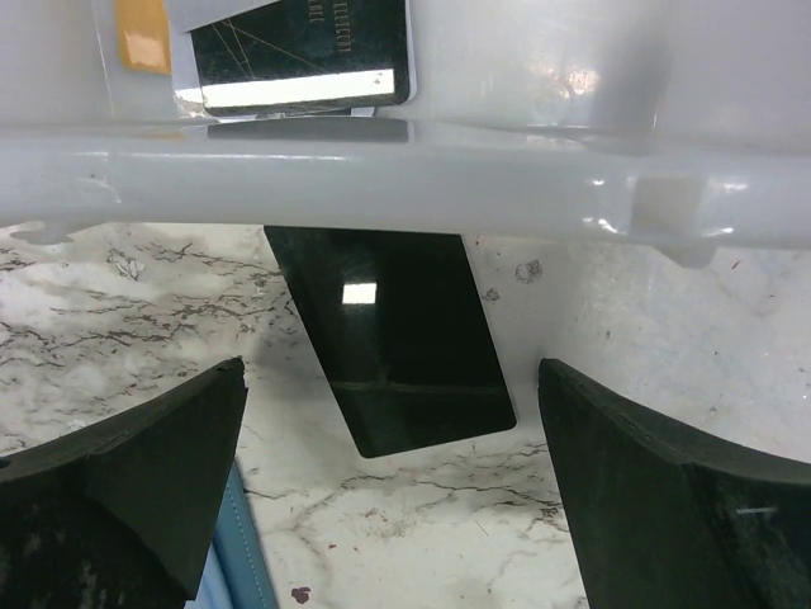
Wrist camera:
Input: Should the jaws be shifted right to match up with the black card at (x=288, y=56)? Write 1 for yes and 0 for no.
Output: 0
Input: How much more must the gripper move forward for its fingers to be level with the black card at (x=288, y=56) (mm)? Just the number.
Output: 44
